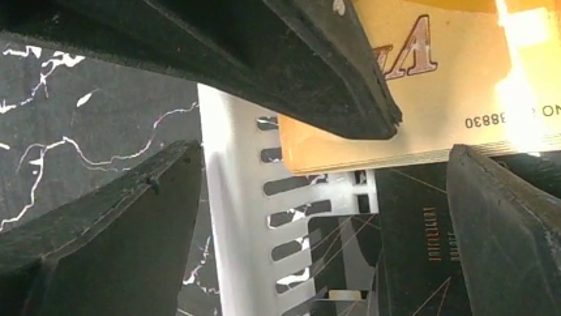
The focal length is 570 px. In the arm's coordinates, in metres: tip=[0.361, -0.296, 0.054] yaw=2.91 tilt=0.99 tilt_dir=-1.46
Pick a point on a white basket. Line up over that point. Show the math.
White basket: pixel (261, 247)
Going straight down, the gripper lands at: (372, 148)
Offset right in the image ≈ -0.021 m
Offset up in the image ≈ -0.028 m
Image right, in the arm's axes = (cos(yaw), sin(yaw)) = (cos(2.91), sin(2.91)) = (-0.973, 0.230)
Image up, in the arm's axes = (-sin(yaw), cos(yaw)) = (-0.230, -0.973)
Move = offset right · image right + offset up · image up = -0.021 · (-0.973, 0.230) + (-0.028) · (-0.230, -0.973) = (0.027, 0.022) m
New position = tip + move = (0.361, -0.296) + (0.027, 0.022) = (0.388, -0.274) m
Length of the move = √(0.027² + 0.022²) = 0.035 m
Already lined up (within 0.02 m)? 0.035 ≥ 0.02, so no
